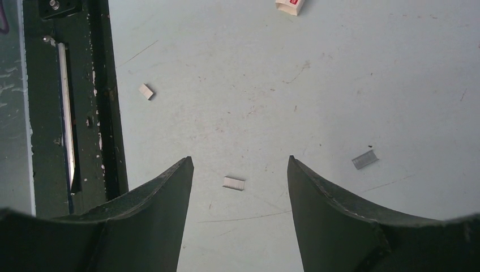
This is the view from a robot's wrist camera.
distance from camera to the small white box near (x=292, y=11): 30.5 cm
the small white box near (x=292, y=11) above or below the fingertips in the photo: above
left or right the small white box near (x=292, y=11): right
